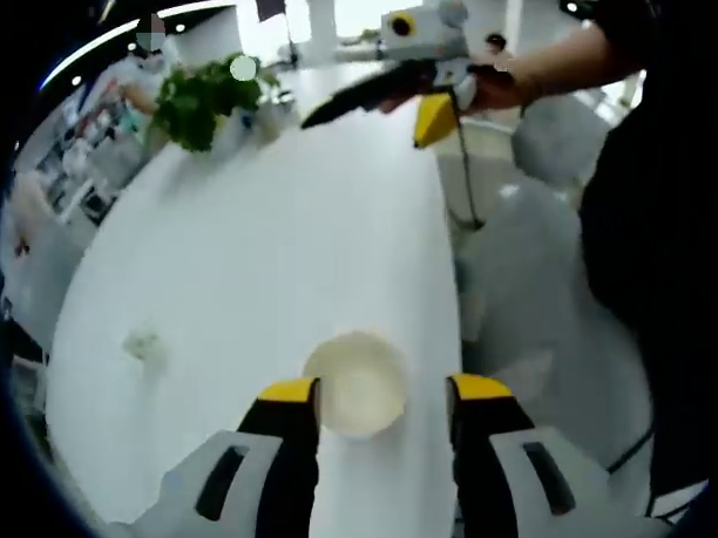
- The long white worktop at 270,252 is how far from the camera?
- About 14.2 in.
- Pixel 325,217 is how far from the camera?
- About 15.4 in.
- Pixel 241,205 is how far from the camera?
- About 17.3 in.
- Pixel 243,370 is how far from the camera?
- About 10.3 in.
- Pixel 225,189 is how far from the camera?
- About 19.0 in.
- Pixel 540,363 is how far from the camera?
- About 7.4 in.
